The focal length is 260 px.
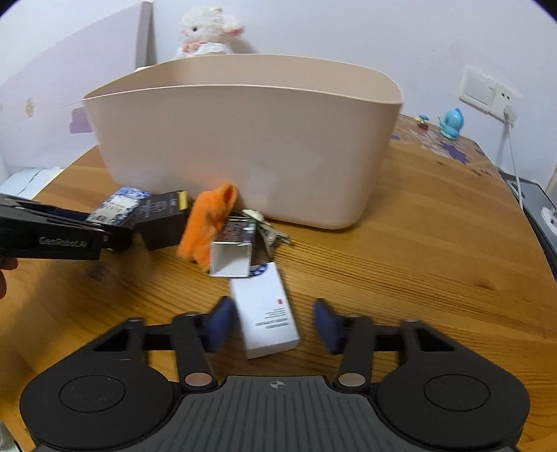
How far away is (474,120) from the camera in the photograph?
44.2cm

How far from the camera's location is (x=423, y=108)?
47.9 centimetres

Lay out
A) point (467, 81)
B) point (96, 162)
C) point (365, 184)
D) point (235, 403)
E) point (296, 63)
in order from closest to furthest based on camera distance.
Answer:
point (235, 403)
point (365, 184)
point (296, 63)
point (96, 162)
point (467, 81)

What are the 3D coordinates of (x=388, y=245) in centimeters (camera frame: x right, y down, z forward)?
(9.8, 0.1, 21.7)

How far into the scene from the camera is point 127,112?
0.163 m

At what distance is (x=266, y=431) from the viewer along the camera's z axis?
0.042m

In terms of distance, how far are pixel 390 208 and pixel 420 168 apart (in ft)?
0.431

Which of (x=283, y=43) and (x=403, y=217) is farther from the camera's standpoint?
(x=283, y=43)

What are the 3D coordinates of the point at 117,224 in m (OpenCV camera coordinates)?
(-0.135, -0.017, 0.189)

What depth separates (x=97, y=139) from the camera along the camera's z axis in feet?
0.661

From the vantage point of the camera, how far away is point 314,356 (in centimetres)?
15.1

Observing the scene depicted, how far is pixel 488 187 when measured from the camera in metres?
0.316

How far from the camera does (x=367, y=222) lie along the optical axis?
23.7 centimetres

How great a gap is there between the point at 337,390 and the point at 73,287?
22.4 centimetres

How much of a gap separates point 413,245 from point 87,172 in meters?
0.424

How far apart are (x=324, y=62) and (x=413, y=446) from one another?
0.360 metres

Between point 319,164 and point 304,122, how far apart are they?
3.2 centimetres

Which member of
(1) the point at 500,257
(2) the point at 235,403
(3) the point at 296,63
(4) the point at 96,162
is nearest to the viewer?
(2) the point at 235,403

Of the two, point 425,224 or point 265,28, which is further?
point 265,28

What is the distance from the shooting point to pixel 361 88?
0.271 metres

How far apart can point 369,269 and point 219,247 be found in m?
0.118

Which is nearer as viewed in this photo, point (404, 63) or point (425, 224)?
point (425, 224)

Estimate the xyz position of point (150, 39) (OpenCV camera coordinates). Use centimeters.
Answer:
(-35.9, -58.0, 49.8)
